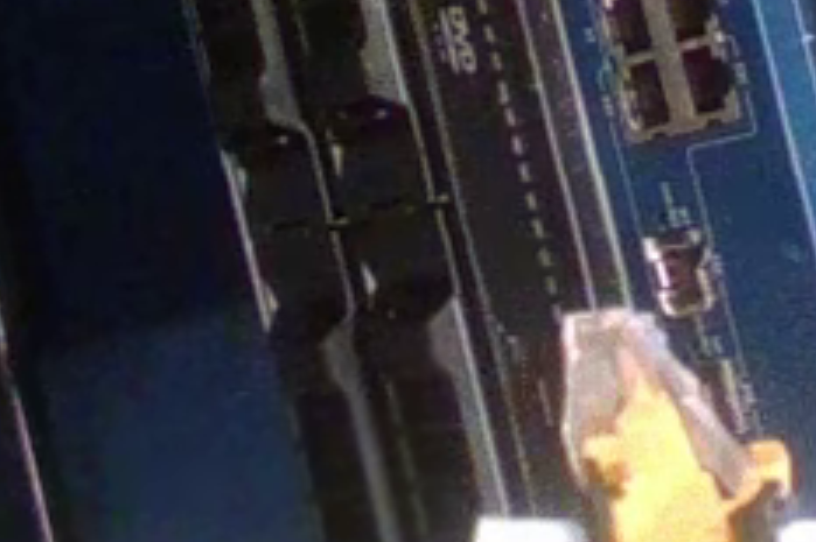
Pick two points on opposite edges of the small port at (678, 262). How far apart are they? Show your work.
Physical size ~ 1.7 cm
Opposite edges: (673, 230), (687, 317)
Size in the image = sqrt((687 - 673)**2 + (317 - 230)**2) = 88 px
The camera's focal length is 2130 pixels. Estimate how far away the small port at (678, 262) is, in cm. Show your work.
Distance = focal length * physical size / size in the image = 2130 * 1.7 / 88 = 41.1 cm
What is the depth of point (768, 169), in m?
0.393
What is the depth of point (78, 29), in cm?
51.2
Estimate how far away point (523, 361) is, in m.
0.414
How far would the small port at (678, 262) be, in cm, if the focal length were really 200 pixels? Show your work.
Distance = focal length * physical size / size in the image = 200 * 1.7 / 88 = 3.9 cm
